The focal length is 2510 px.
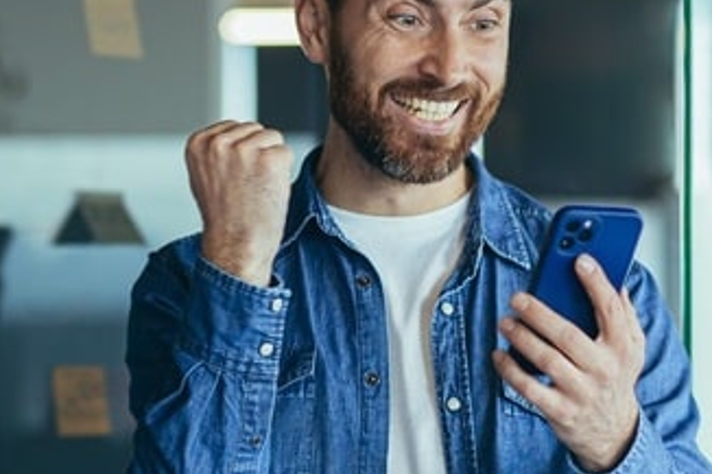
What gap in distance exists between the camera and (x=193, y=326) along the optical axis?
6.02 feet

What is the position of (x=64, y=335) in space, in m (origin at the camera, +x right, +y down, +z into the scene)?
(-0.60, 0.20, 5.12)

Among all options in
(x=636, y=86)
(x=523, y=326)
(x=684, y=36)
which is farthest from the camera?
(x=636, y=86)

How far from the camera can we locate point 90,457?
5.20 meters

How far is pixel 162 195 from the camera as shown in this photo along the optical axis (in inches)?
176

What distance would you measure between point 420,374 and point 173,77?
140 inches

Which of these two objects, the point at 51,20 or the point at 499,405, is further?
the point at 51,20

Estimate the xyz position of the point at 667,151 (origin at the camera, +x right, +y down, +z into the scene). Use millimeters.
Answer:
(1199, -329, 9695)

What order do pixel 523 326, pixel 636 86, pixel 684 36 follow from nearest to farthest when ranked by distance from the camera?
pixel 523 326
pixel 684 36
pixel 636 86

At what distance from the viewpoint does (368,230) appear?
1.96 meters

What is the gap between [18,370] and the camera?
17.5 feet

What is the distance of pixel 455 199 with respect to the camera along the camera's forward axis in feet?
6.44

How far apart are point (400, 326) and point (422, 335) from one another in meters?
0.02

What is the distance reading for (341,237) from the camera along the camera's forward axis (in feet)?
6.39

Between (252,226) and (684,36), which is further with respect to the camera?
(684,36)

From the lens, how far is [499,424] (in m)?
1.90

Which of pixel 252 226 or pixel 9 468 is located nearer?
pixel 252 226

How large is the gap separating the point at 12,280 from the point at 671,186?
2934mm

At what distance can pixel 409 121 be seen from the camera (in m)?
1.89

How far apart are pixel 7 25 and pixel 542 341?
4297 millimetres

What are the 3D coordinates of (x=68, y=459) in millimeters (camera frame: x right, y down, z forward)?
(-599, 464, 5219)

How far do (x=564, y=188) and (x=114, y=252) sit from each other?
3926mm

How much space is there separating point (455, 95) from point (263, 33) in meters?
2.33
